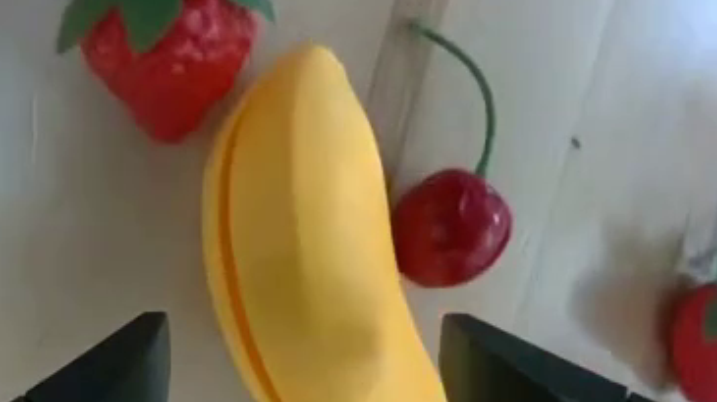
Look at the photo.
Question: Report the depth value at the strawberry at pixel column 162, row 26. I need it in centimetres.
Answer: 9.8 cm, roughly.

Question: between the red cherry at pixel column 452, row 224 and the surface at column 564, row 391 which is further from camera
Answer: The red cherry at pixel column 452, row 224 is deeper.

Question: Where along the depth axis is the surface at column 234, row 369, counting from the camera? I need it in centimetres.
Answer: Its depth is about 13.8 cm.

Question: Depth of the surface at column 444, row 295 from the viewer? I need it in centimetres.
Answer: Roughly 15.9 cm.

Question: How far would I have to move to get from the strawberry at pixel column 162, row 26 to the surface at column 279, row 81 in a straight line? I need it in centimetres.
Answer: Roughly 2.2 cm.

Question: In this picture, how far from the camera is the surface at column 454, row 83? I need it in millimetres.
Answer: Its depth is about 156 mm.

